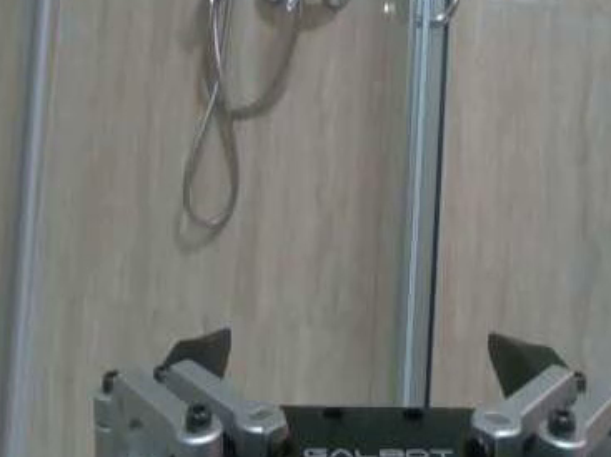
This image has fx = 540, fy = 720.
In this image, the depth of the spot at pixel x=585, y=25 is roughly 1169 millimeters.
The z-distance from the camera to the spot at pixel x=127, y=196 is 1214 millimeters.
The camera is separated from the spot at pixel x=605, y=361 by 1151 millimeters.
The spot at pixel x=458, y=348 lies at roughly 1176 millimeters from the camera.
